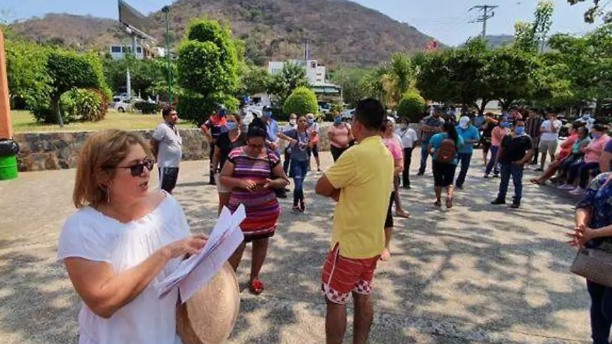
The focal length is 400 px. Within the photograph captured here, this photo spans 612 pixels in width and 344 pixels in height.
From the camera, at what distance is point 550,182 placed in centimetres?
985

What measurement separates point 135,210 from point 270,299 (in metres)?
2.52

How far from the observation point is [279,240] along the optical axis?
5.32 metres

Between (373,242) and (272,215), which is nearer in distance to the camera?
(373,242)

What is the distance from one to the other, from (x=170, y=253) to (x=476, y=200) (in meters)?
7.56

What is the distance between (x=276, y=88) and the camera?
40.5 m

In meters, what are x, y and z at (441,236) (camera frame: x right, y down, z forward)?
(1.90, 0.91, 5.73)

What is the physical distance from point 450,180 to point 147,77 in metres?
51.8

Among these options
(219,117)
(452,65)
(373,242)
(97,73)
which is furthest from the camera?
(452,65)

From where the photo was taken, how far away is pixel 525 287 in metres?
4.28

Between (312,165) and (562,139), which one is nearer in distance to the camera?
(312,165)

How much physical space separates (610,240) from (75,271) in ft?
10.3

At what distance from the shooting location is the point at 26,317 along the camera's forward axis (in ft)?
10.7

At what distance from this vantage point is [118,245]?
136cm

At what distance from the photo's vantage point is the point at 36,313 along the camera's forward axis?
3.33m

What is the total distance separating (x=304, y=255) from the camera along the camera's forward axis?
4.88 metres

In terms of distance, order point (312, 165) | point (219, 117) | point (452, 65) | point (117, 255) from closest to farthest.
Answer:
point (117, 255)
point (219, 117)
point (312, 165)
point (452, 65)

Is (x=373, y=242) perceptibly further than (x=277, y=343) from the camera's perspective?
No

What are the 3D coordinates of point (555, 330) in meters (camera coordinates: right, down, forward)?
(2.10, 1.33, 3.49)

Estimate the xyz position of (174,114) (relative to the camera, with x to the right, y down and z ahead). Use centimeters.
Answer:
(-208, -92, 612)

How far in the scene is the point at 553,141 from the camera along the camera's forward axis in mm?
11037

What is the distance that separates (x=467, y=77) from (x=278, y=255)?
2290 cm

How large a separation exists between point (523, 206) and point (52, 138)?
35.4 ft
